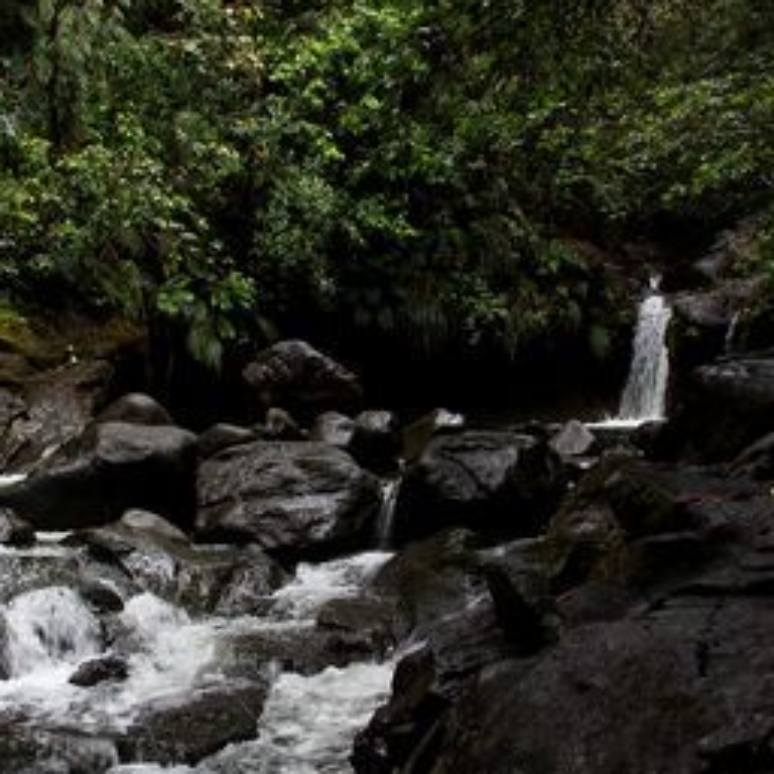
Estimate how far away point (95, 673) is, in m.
6.25
